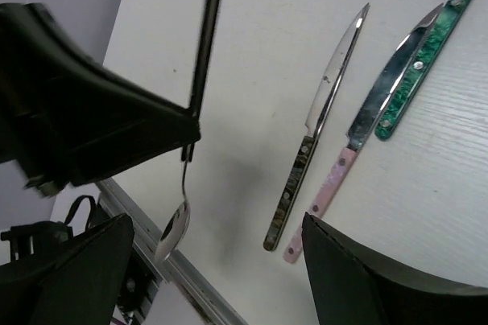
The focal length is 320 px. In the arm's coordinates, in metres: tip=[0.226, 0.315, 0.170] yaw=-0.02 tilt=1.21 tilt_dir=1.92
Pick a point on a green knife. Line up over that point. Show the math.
Green knife: at (419, 63)
Where the gripper would land: (349, 232)
Gap right in the picture ≈ 0.065 m
Gap up in the picture ≈ 0.121 m
Picture right, in the arm's axes = (cos(yaw), sin(yaw)) = (cos(-0.02), sin(-0.02)) = (1.000, -0.020)
Picture up, in the arm's axes = (-sin(yaw), cos(yaw)) = (0.020, 1.000)
Move = gap right × picture right + gap up × picture up = 0.065 × (1.000, -0.020) + 0.121 × (0.020, 1.000) = (0.067, 0.120) m
New position = tip + move = (0.226, 0.315) + (0.067, 0.120) = (0.293, 0.435) m
Length of the move = √(0.067² + 0.120²) = 0.137 m
Lined up to begin with (within 0.02 m)? 0.137 ≥ 0.02, so no
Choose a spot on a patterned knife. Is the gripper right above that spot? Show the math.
Patterned knife: at (312, 143)
Where the gripper would land: (349, 232)
Gap right in the picture ≈ -0.027 m
Gap up in the picture ≈ 0.079 m
Picture right, in the arm's axes = (cos(yaw), sin(yaw)) = (cos(-0.02), sin(-0.02)) = (1.000, -0.020)
Picture up, in the arm's axes = (-sin(yaw), cos(yaw)) = (0.020, 1.000)
Move = gap right × picture right + gap up × picture up = -0.027 × (1.000, -0.020) + 0.079 × (0.020, 1.000) = (-0.025, 0.080) m
New position = tip + move = (0.226, 0.315) + (-0.025, 0.080) = (0.201, 0.395) m
Length of the move = √((-0.025)² + 0.080²) = 0.084 m
Lined up (within 0.02 m)? 0.084 ≥ 0.02, so no
